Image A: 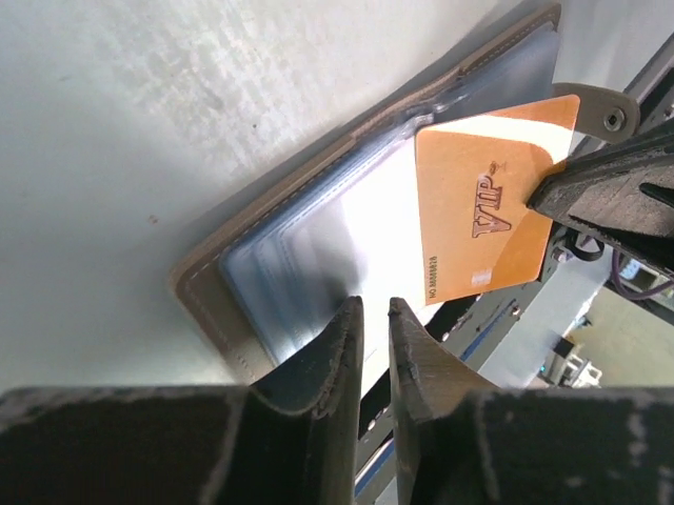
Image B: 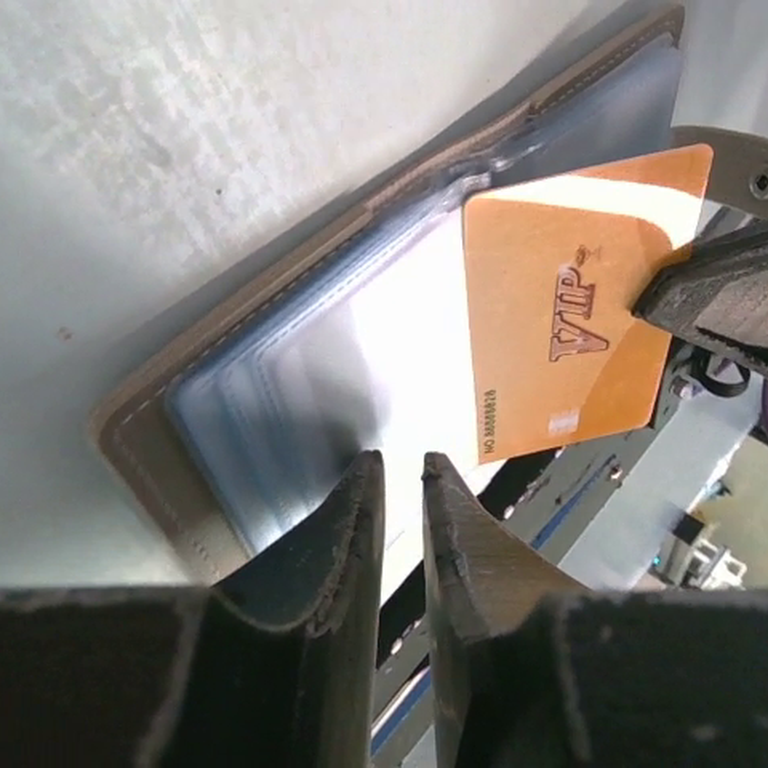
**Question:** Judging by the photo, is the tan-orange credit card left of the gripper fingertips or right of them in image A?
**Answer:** right

